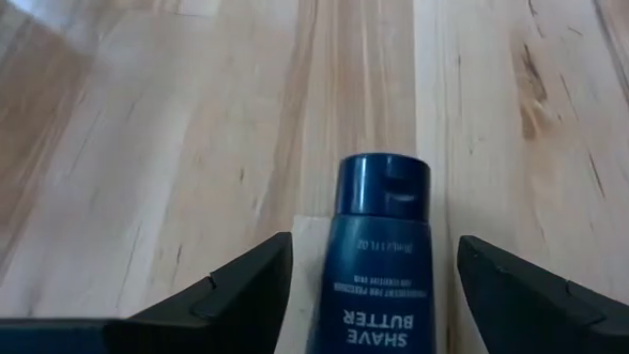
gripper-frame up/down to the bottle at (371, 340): 0.3 inches down.
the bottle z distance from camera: 3.4 inches.
